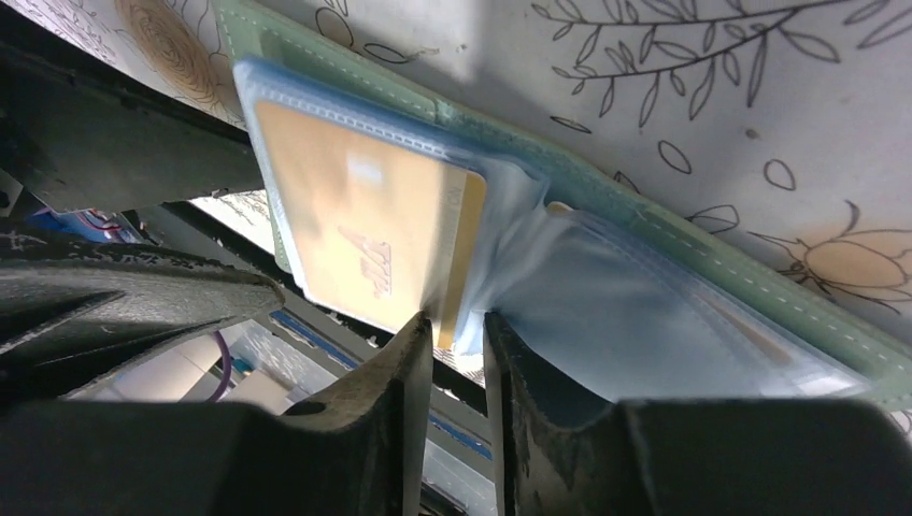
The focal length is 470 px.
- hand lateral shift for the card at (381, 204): Left 19 mm
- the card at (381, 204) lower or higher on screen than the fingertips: Higher
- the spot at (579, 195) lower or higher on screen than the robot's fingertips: Higher
